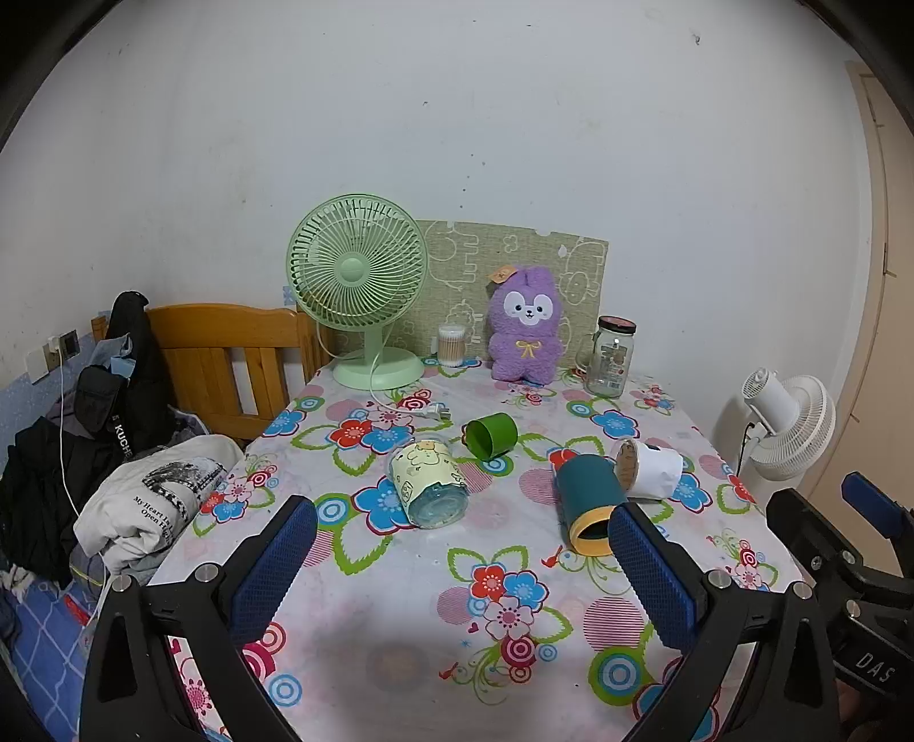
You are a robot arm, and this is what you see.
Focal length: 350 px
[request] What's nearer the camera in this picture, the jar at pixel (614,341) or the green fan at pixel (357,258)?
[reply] The green fan.
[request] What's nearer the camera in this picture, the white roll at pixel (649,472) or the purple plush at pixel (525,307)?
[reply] The white roll.
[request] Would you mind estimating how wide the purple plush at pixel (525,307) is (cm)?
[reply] 12.4 cm.
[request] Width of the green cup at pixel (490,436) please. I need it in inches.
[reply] 2.8 in.
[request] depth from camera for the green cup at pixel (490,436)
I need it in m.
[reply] 0.451 m.
